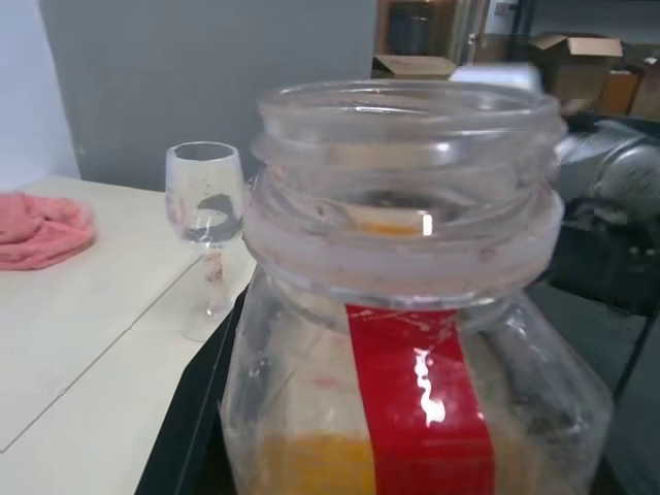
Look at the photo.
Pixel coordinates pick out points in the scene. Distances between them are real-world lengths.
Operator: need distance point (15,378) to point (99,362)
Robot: 6.1 centimeters
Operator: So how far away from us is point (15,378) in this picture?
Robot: 32.8 centimeters
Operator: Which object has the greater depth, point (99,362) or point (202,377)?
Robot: Point (99,362)
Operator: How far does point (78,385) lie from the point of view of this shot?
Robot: 32.7 centimeters
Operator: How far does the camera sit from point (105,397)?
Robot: 31.8 centimeters
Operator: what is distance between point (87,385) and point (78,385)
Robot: 0.7 centimeters
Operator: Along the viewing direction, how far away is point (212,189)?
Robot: 33.0 centimeters
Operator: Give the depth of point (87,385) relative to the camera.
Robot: 32.7 centimeters
